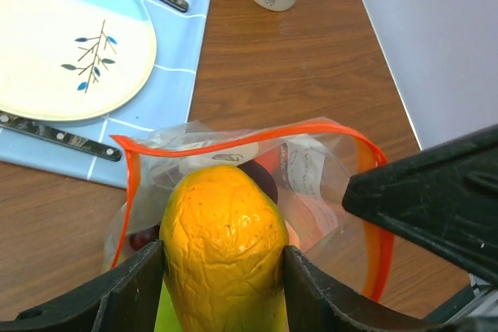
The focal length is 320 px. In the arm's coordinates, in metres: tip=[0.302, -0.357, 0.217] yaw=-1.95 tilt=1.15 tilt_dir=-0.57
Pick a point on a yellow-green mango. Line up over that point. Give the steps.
Yellow-green mango: pixel (223, 246)
Where the gripper would land: (223, 252)
Error right in the picture: about -0.009 m
Error up in the picture: about 0.000 m
Picture right, in the arm's axes = (cos(yaw), sin(yaw)) = (cos(-1.95), sin(-1.95)) = (-0.370, -0.929)
Picture up, in the arm's axes = (-sin(yaw), cos(yaw)) = (0.929, -0.370)
Move = error right * picture right + error up * picture up = -0.009 * (-0.370, -0.929) + 0.000 * (0.929, -0.370) = (0.003, 0.008) m
Target = tip + move = (0.302, -0.357) + (0.003, 0.008) = (0.305, -0.349) m
Distance to move = sqrt(0.003^2 + 0.008^2) = 0.009 m
Lined up before the move (within 0.02 m)? 0.009 < 0.02, so yes
